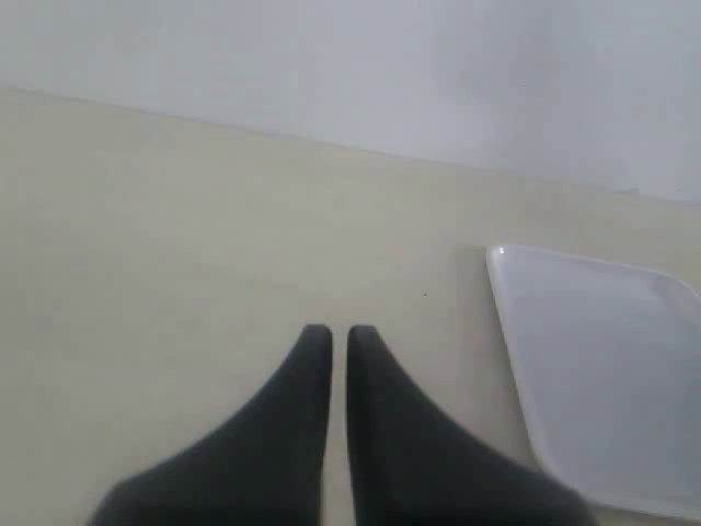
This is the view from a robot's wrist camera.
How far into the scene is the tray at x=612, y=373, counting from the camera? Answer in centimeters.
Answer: 38.8 centimeters
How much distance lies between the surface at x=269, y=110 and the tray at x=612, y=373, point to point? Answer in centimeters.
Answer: 41.3 centimeters
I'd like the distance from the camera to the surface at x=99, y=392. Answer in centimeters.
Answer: 31.4 centimeters
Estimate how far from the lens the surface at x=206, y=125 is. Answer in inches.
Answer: 24.8 inches
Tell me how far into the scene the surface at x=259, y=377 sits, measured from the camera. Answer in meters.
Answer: 0.335 meters
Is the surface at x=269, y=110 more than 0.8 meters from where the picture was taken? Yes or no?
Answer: no
